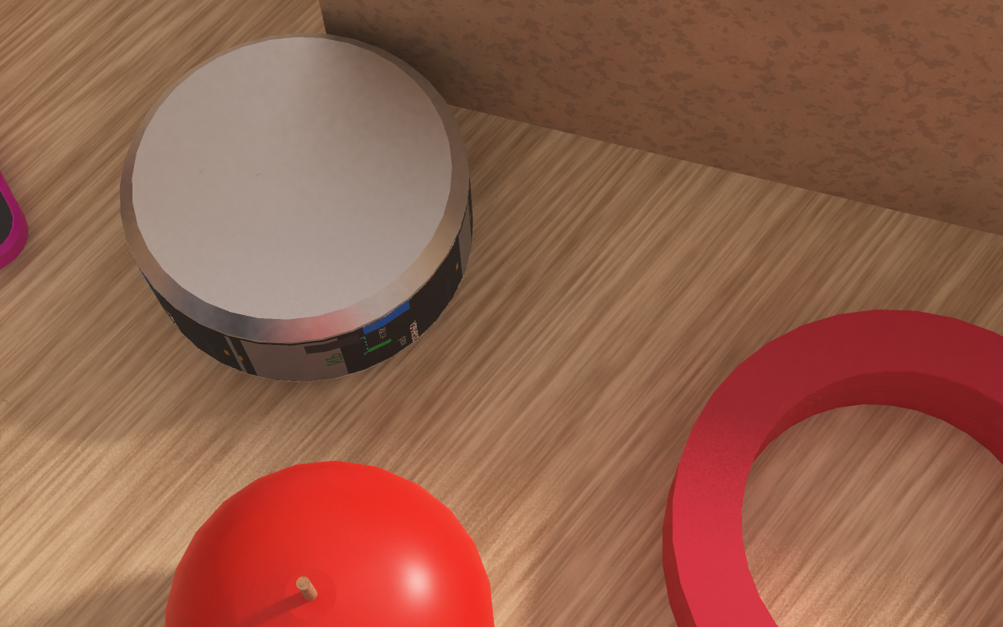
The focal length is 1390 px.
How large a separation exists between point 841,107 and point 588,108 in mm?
66

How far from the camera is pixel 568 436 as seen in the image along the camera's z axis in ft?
1.126

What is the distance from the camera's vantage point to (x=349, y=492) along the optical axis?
0.915 feet

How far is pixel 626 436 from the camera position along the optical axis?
0.343m

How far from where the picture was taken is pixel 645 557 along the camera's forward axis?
13.04 inches

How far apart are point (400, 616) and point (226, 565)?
0.118 ft

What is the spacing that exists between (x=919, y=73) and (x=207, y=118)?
0.552 feet

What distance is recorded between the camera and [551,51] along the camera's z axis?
1.126ft

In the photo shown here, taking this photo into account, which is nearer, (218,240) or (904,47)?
(904,47)

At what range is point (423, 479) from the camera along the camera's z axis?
339mm

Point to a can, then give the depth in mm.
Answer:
(300, 205), 330 mm

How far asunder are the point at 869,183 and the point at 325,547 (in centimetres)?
17.6

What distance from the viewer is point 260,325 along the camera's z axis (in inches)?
12.57

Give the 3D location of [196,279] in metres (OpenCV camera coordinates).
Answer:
(-0.071, -0.008, 0.323)

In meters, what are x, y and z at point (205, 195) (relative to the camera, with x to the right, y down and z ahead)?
(-0.071, -0.028, 0.331)

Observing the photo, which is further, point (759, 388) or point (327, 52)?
point (327, 52)

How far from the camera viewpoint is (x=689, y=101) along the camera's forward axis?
0.346 m

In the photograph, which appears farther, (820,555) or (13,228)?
(13,228)
